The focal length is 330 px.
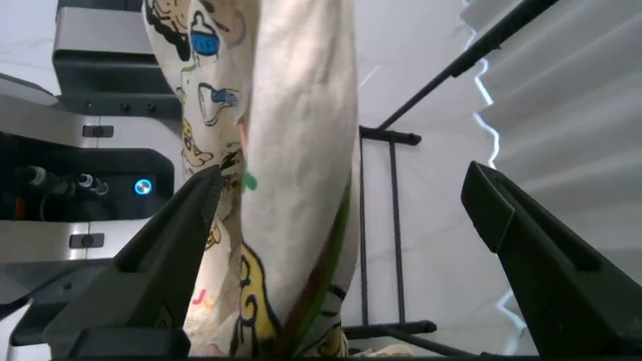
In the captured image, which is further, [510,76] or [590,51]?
[510,76]

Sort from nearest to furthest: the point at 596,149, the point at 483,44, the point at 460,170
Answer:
1. the point at 483,44
2. the point at 596,149
3. the point at 460,170

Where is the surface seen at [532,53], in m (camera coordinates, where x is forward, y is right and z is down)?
(1.267, 0.843, -0.489)

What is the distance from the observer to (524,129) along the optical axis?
1302 mm

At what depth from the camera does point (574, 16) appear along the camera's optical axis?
3.658 feet

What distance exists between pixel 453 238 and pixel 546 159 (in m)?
0.441

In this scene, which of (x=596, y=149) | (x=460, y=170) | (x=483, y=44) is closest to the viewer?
(x=483, y=44)

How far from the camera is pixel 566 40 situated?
3.741 ft

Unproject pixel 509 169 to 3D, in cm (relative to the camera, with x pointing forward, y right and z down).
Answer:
(133.7, 79.1, -3.6)

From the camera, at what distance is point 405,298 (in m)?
1.131

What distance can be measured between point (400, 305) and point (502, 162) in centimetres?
74.9

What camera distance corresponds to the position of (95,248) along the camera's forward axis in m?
0.292

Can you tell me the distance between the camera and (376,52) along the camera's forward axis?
54.68 inches

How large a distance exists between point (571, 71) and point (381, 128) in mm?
674

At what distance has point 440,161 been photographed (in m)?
1.332

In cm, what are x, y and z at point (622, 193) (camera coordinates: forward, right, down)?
(94.8, 90.0, 4.3)

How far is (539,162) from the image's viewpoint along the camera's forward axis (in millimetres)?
1223

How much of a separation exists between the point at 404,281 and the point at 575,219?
23.58 inches

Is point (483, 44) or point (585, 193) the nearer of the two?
point (483, 44)

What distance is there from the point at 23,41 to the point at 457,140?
1546 mm

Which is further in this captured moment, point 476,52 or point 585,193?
point 585,193

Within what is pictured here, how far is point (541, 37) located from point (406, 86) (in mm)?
520

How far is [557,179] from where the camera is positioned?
1140 millimetres
